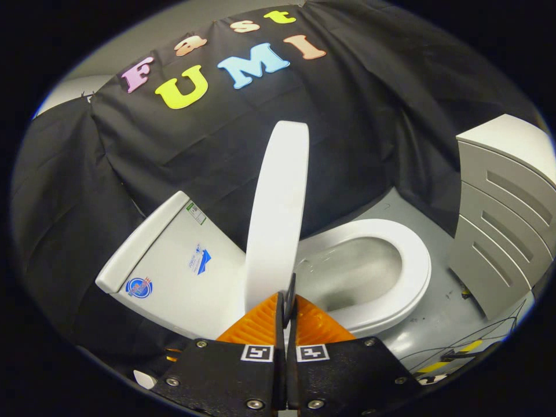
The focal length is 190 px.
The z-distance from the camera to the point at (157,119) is 0.830 m.
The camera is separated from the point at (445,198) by 0.675 m.
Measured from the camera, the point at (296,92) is 0.867 m away.
